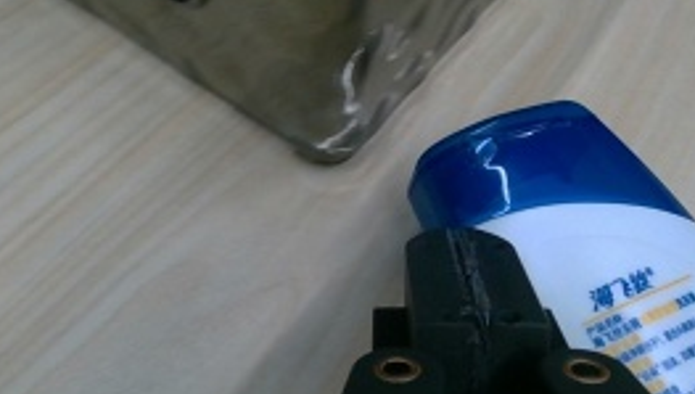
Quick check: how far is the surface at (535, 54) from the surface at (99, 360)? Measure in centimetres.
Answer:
14.1 centimetres
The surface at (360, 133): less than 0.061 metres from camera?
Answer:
No
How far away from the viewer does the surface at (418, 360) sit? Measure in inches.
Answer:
2.8 inches
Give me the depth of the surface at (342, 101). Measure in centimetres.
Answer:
12.7 centimetres
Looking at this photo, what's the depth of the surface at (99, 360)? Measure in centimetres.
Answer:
12.3 centimetres
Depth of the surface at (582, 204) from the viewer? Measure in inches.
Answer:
3.7 inches
